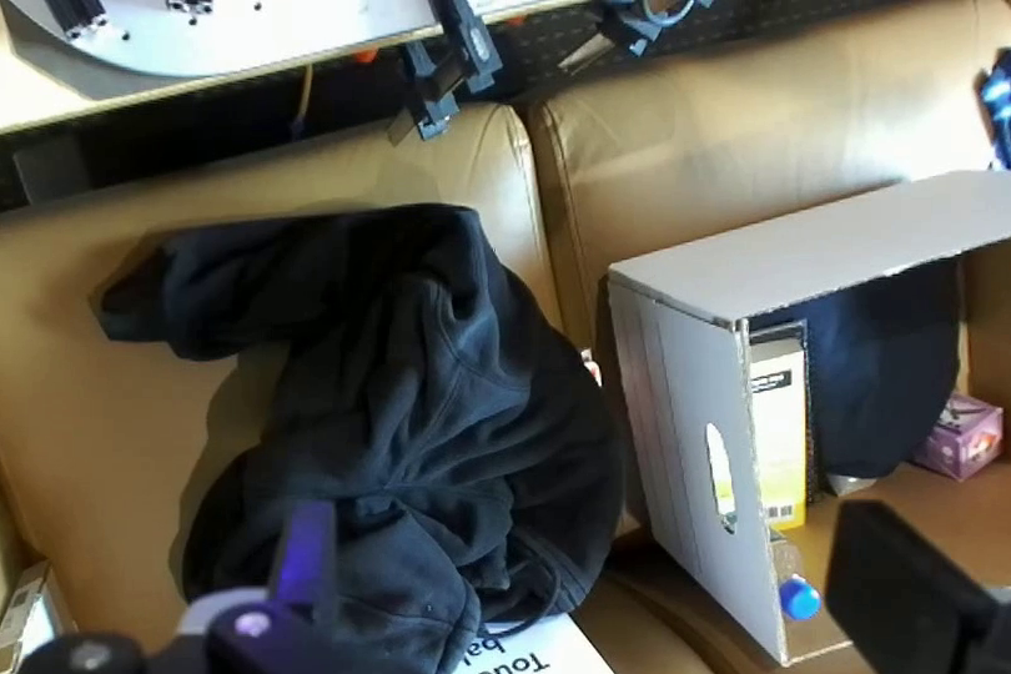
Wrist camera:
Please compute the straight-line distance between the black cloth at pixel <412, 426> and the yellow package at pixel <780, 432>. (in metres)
About 0.368 m
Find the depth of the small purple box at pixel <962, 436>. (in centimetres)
About 98.3 cm
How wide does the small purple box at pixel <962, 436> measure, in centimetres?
About 7.1 cm
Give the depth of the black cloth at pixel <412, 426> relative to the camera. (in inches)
About 29.8 in
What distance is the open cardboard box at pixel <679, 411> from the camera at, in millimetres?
About 828 mm
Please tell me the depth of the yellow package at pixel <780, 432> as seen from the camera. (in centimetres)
About 87.1 cm
